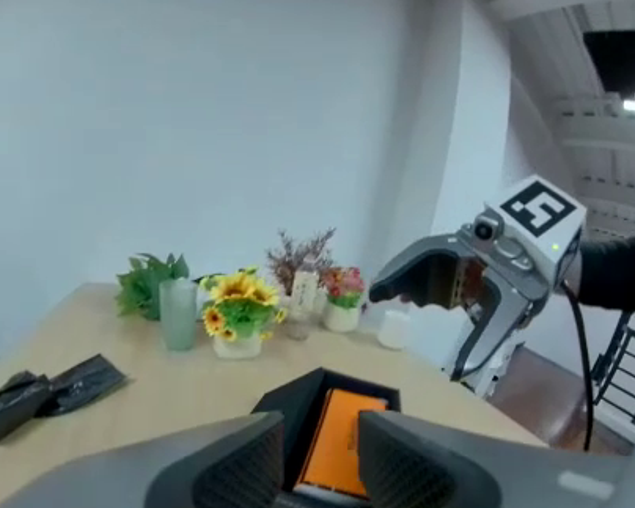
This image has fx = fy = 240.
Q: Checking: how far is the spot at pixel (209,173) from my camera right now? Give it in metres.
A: Approx. 0.832 metres.
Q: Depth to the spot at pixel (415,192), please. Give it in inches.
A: Approx. 44.1 inches.
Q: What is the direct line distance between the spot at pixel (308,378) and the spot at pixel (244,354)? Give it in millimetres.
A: Approx. 202 millimetres.
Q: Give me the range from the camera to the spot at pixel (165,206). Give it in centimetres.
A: Approx. 78.4 centimetres.
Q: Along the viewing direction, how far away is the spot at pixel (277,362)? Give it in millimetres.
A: Approx. 463 millimetres.
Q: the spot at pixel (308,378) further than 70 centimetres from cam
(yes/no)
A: No.
